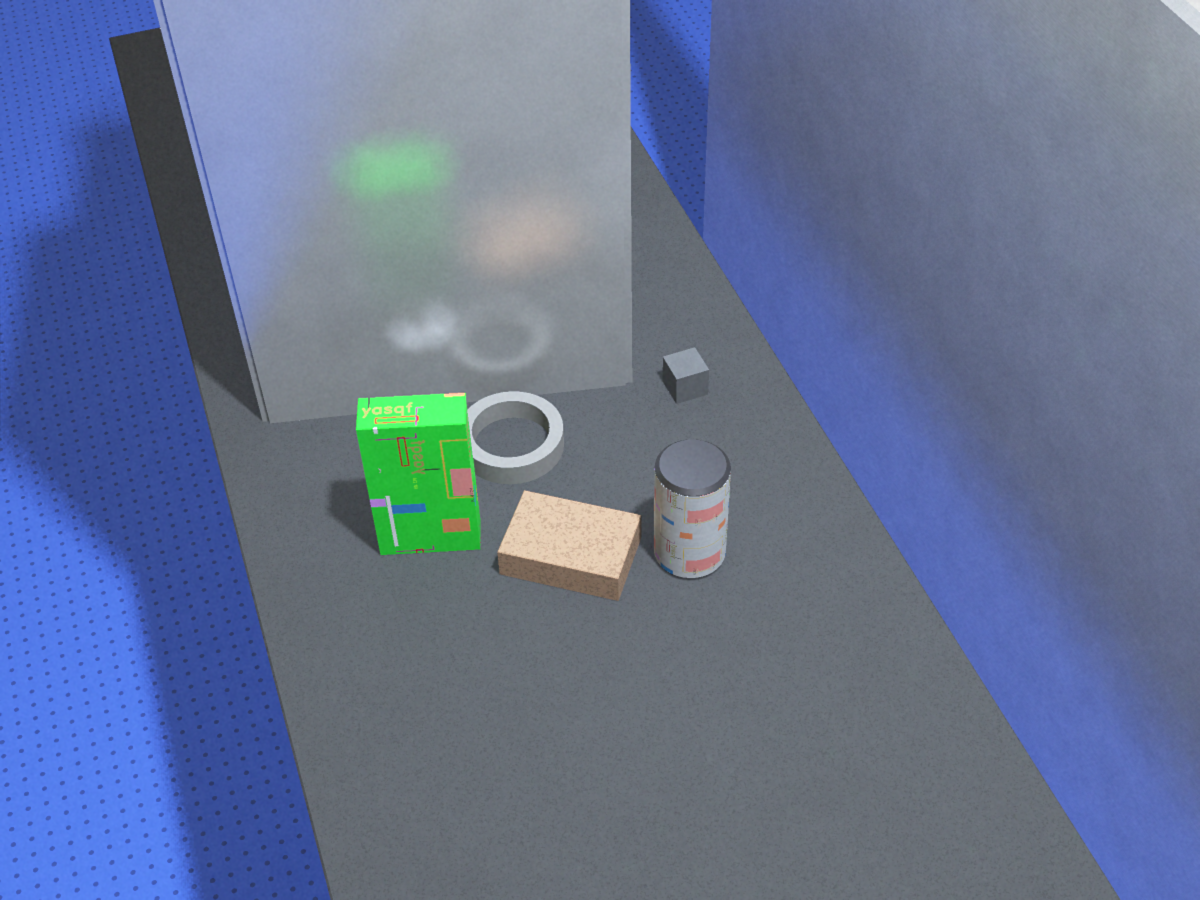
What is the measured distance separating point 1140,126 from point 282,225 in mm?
776

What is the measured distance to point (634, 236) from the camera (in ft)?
5.703

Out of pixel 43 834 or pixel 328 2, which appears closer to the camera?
pixel 328 2

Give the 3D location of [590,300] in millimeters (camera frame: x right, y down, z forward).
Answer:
(-9, -143, 1488)

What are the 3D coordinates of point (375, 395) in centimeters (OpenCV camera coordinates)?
(-22.3, -5.4, 154.3)

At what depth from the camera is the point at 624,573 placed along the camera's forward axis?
1.393 m

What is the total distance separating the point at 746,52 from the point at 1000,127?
2.298ft

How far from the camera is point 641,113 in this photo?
3223 mm

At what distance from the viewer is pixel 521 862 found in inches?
48.04

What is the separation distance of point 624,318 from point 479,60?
32.6 cm

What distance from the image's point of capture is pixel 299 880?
2061 mm

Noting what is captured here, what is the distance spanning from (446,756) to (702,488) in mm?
310

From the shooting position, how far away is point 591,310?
1497mm

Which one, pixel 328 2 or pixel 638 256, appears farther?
pixel 638 256

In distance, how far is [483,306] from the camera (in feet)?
4.841

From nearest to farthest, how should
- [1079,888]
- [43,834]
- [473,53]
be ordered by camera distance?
1. [1079,888]
2. [473,53]
3. [43,834]

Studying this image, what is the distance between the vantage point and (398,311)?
146.6 cm
